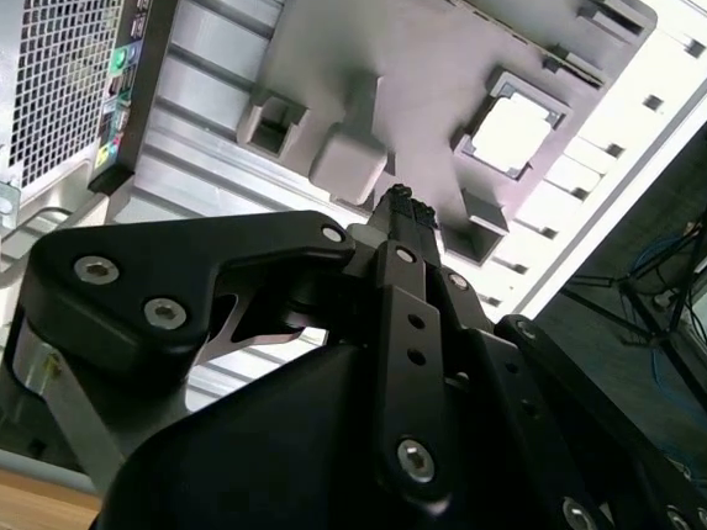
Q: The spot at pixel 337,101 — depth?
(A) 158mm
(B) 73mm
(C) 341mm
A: (C)
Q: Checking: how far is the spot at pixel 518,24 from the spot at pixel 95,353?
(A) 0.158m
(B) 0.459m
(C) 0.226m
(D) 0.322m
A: (D)
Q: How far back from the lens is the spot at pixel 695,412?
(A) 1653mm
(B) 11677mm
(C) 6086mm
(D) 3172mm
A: (A)
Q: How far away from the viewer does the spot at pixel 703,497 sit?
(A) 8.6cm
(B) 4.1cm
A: (A)
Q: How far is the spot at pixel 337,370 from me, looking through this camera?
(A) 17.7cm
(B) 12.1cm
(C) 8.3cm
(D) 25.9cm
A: (C)
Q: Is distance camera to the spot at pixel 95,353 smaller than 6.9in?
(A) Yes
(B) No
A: (A)
